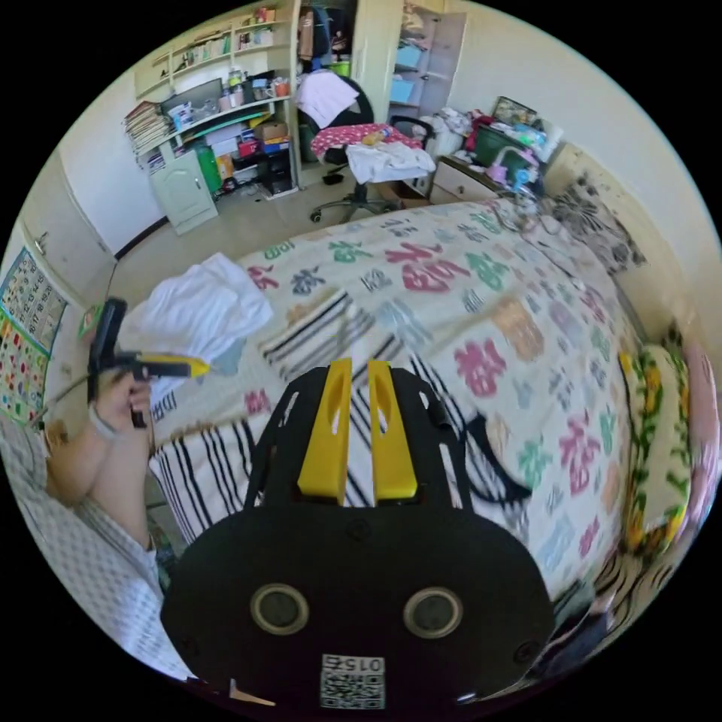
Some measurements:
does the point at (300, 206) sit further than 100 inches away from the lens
Nope
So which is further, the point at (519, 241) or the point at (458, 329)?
The point at (519, 241)
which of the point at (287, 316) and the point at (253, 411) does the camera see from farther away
The point at (287, 316)
